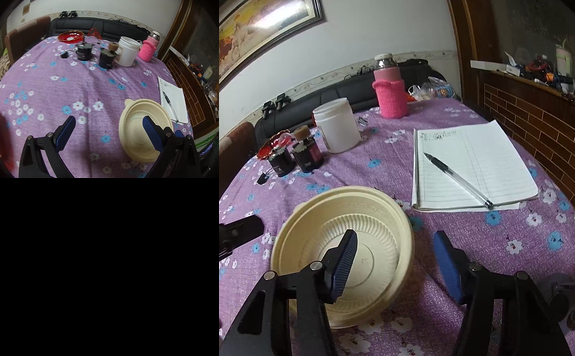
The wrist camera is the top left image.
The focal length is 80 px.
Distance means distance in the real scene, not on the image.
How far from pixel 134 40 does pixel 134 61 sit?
0.368ft

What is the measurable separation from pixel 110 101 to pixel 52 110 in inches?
5.83

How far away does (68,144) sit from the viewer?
0.421 ft

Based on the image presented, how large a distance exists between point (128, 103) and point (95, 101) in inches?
3.20

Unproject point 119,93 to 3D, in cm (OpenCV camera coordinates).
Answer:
(2.8, 0.3, 23.5)

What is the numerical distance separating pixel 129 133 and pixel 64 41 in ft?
1.655

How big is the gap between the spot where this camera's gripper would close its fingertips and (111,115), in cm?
6.2

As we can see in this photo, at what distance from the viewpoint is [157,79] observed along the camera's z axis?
342 mm

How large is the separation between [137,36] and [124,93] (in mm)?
1311

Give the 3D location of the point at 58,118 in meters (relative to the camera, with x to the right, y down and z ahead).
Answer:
(-0.113, 0.058, 0.155)

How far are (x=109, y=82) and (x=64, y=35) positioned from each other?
1.559 feet

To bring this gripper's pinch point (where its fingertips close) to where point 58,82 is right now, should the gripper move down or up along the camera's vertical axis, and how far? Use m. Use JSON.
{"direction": "up", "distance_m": 0.064}

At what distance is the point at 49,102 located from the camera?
16.9 cm

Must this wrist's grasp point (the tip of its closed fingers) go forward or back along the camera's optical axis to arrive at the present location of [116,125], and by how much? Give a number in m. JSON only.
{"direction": "forward", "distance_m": 0.048}

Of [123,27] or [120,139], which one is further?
[123,27]

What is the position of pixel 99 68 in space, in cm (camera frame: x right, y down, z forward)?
(-3.5, -8.1, 28.3)

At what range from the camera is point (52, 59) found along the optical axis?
26.3 cm

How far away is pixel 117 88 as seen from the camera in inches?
9.68

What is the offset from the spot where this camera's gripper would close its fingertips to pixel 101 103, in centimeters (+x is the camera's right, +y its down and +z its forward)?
(-1.8, -0.7, 7.1)

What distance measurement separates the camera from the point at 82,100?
19.6cm

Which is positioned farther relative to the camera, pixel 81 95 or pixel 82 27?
pixel 82 27

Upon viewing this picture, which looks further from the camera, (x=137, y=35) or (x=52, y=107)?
(x=137, y=35)

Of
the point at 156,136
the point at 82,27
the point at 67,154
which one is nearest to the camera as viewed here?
the point at 156,136

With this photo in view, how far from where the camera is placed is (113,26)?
39.23 inches

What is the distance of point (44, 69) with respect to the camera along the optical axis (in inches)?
8.83

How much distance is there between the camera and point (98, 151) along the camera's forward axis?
0.136 m

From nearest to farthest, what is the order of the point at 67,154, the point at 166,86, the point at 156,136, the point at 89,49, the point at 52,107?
the point at 156,136 < the point at 67,154 < the point at 52,107 < the point at 89,49 < the point at 166,86
